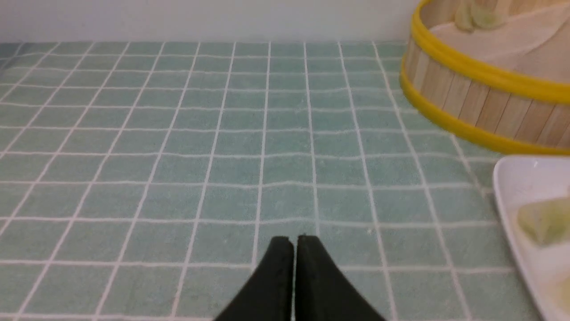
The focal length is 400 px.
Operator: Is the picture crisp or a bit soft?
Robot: It's a bit soft, with little fine detail visible.
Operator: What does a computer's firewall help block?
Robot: Unauthorized network traffic.
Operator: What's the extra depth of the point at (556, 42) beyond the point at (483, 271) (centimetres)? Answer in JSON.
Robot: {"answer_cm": 19.2}
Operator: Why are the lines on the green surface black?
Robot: They're white, not black.
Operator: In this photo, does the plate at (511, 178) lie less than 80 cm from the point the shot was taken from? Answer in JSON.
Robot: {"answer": true}
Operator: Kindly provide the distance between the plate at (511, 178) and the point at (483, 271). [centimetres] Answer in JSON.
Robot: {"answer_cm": 9.5}
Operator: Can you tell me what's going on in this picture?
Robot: A dark gripper points over a grey-green surface with a white grid, with part of a yellow-rimmed container and a white dish holding a pale greenish item at the right.
